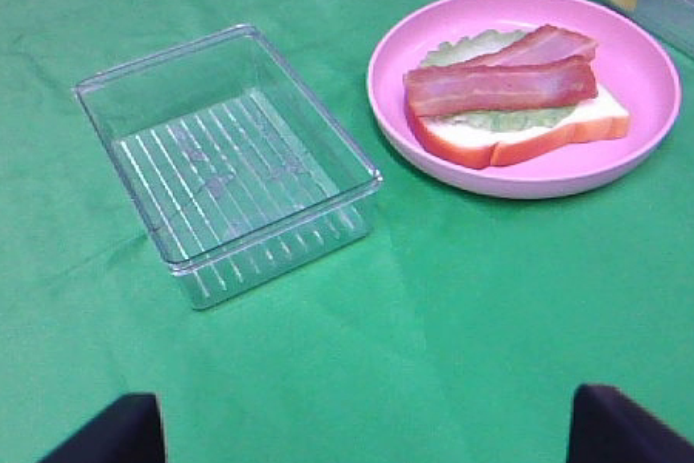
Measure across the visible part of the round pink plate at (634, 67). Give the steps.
Actual size ~ 20.8 cm
Edge pixels: (369, 93), (680, 93)
Size in the image = 680 - 369 = 311 px
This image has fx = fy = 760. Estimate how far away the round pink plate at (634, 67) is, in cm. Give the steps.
Distance from the camera = focal length * actual size / size in the image = 760 * 20.8 / 311 = 50.8 cm
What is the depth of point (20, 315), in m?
0.446
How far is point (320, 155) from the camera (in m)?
0.513
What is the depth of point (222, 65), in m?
0.553
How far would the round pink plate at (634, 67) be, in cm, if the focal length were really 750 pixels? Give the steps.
Distance from the camera = focal length * actual size / size in the image = 750 * 20.8 / 311 = 50.2 cm
